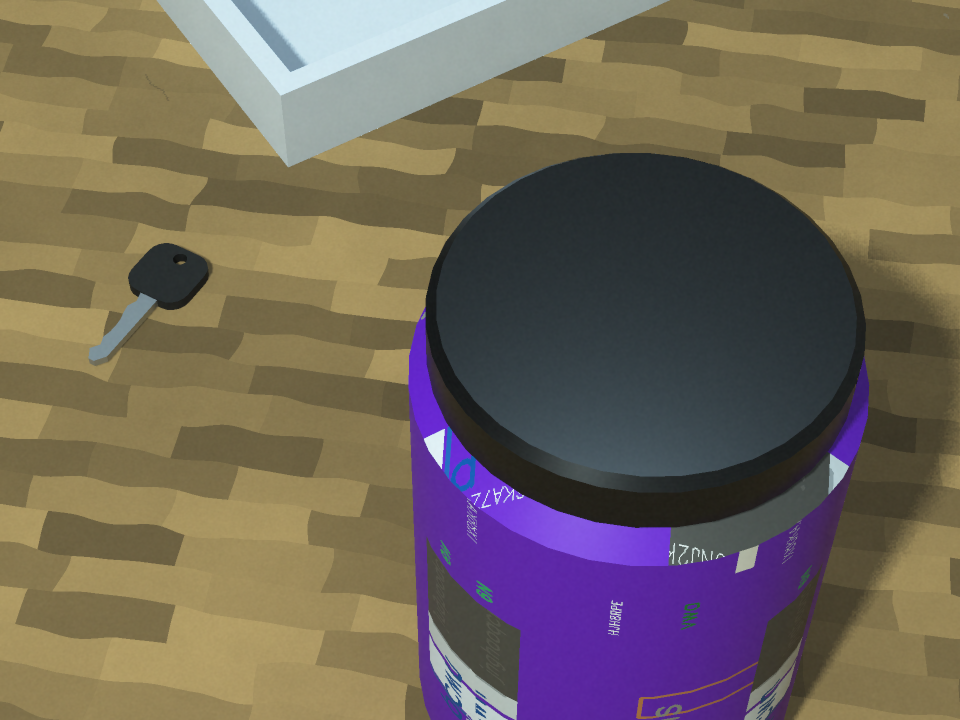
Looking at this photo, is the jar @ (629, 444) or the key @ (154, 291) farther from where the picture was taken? key
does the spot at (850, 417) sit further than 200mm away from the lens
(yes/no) Yes.
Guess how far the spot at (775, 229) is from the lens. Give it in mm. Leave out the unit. 366
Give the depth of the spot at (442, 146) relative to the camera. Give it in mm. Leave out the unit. 572
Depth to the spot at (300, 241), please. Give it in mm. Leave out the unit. 549
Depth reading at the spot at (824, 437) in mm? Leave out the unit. 342
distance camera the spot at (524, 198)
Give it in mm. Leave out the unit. 370
